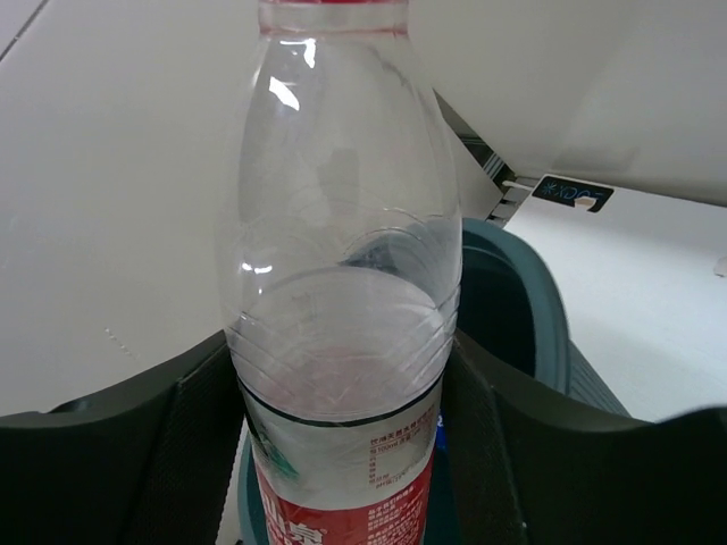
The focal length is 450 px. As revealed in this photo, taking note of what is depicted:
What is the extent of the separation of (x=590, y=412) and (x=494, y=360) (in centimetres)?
3.2

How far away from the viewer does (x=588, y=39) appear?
34.4cm

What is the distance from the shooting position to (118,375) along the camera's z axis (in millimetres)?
553

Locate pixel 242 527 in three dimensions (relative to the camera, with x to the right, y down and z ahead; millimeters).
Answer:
(-71, 145, 258)

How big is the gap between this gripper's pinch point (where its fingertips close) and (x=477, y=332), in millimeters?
227

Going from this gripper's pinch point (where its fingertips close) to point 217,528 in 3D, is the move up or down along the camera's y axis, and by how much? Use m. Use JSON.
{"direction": "down", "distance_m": 0.047}

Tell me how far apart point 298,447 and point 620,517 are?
0.071m

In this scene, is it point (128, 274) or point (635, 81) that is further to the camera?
point (128, 274)

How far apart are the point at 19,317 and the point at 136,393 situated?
51.5cm

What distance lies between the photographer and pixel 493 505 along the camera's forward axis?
8.3 centimetres

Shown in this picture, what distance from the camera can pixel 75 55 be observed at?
16.99 inches

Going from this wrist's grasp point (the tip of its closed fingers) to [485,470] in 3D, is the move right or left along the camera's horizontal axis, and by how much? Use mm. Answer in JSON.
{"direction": "right", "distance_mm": 30}

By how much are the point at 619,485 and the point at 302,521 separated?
3.48 inches

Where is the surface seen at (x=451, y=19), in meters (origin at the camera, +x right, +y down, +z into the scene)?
(0.086, -0.254, 0.431)

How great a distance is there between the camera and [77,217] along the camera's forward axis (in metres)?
0.478

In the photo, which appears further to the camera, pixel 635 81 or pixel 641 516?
pixel 635 81

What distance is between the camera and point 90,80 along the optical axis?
0.443 meters

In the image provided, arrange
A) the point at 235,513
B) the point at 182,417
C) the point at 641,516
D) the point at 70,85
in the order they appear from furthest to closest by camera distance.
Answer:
the point at 235,513 > the point at 70,85 > the point at 182,417 > the point at 641,516

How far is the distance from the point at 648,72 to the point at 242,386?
0.384 m

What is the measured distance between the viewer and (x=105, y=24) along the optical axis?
0.433 m

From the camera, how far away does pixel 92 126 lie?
457 millimetres

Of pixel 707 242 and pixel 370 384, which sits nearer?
pixel 370 384

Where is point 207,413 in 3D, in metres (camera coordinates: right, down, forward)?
(-0.036, 0.031, 0.103)

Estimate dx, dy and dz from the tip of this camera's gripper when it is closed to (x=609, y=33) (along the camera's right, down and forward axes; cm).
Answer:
(18.9, -20.0, 17.8)

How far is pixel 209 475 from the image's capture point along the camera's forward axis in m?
0.105

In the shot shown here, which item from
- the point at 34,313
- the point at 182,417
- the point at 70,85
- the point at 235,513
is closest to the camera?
the point at 182,417

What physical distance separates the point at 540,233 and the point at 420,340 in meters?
0.499
